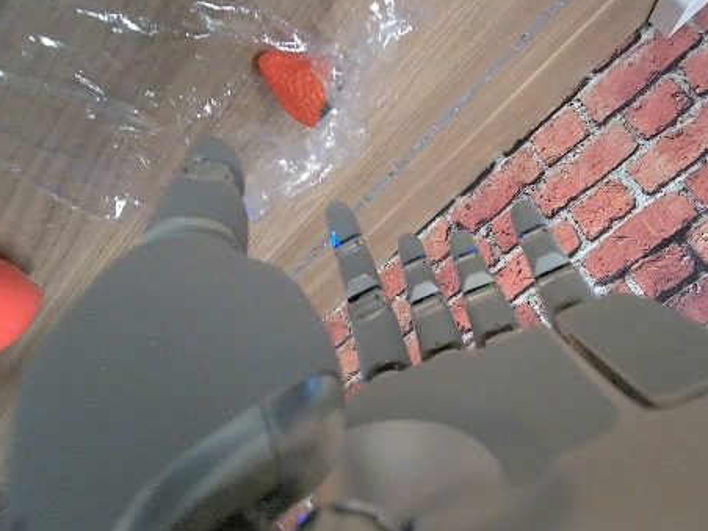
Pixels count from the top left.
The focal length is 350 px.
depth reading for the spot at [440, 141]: 443 millimeters
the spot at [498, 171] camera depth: 623 millimeters
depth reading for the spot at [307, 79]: 236 millimeters
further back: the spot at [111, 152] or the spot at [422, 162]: the spot at [422, 162]
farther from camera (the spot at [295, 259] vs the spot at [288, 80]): the spot at [295, 259]
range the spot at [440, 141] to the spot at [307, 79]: 254 millimeters
